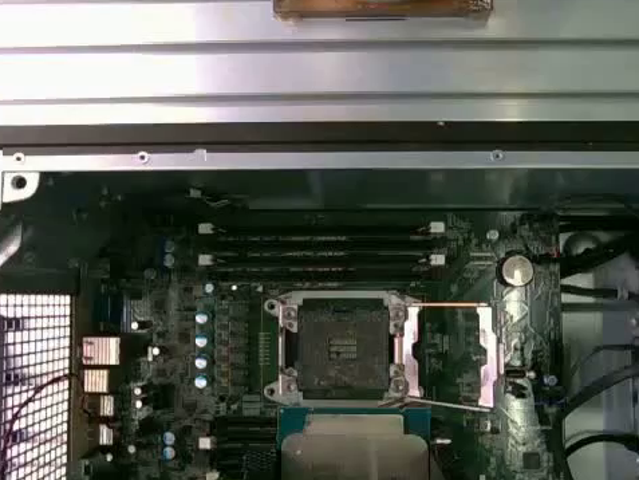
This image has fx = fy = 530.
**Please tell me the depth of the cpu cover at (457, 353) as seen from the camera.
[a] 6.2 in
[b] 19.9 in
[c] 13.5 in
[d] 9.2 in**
c

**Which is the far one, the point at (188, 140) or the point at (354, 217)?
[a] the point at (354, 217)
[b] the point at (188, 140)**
a

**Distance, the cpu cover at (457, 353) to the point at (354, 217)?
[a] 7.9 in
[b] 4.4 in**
b

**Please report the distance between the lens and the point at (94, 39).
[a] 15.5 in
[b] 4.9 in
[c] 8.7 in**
a

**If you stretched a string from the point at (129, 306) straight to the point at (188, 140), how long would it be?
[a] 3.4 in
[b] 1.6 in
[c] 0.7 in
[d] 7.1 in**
d

